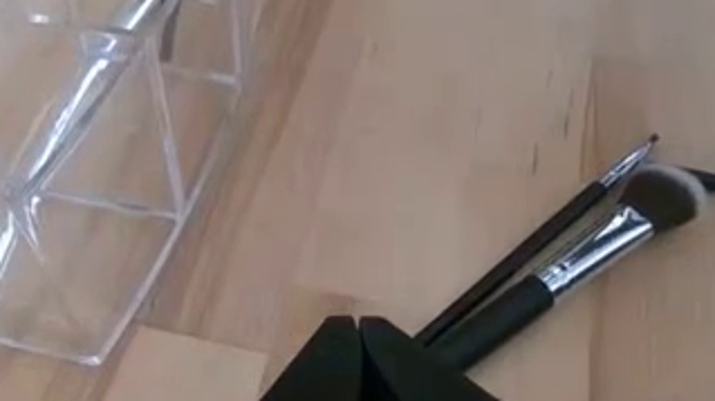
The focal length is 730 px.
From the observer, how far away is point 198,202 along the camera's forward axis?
242mm

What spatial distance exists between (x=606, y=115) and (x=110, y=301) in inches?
7.51

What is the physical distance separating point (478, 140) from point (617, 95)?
0.203 ft

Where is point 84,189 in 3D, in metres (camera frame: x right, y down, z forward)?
(-0.094, -0.004, 0.242)

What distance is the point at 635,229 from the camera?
0.235 meters

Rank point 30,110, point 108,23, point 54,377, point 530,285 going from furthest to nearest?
point 108,23 → point 30,110 → point 530,285 → point 54,377

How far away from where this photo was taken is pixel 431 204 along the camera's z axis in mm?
249

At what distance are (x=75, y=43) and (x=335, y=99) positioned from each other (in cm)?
11.0

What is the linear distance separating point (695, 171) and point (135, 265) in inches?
7.69

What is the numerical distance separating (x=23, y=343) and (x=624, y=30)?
26.1cm

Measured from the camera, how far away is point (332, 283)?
8.91 inches

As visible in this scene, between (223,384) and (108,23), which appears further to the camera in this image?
(108,23)

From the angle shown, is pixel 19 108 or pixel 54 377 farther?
pixel 19 108

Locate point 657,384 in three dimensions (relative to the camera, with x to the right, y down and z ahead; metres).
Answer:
(0.085, 0.053, 0.213)

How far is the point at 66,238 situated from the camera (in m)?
0.229

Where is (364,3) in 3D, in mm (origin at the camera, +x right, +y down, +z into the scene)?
(2, -84, 316)

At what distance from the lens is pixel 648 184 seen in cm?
24.2

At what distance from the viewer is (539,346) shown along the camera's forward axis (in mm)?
218

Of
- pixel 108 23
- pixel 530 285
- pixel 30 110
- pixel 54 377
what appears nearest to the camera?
pixel 54 377

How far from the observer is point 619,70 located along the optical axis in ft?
0.980

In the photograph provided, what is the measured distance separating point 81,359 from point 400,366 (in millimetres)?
147

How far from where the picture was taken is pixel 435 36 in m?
0.304
